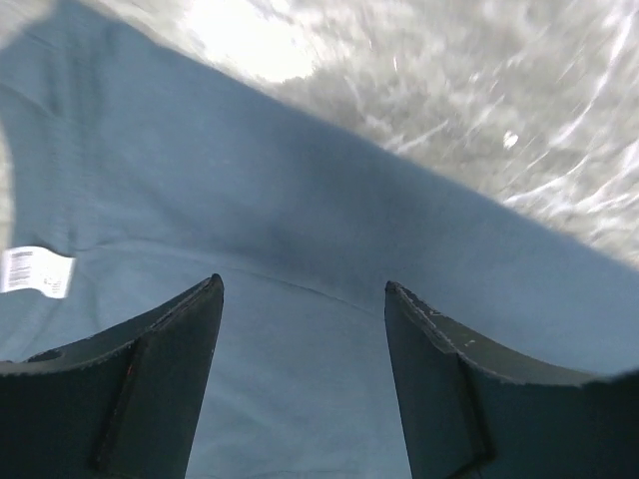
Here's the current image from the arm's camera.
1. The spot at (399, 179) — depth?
196 mm
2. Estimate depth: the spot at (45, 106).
177 mm
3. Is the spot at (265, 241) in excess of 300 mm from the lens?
No
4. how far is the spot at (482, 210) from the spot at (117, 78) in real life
188 mm
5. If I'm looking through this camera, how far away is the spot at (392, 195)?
199 mm
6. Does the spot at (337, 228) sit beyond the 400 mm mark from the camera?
No
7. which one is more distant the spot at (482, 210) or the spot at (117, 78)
The spot at (482, 210)
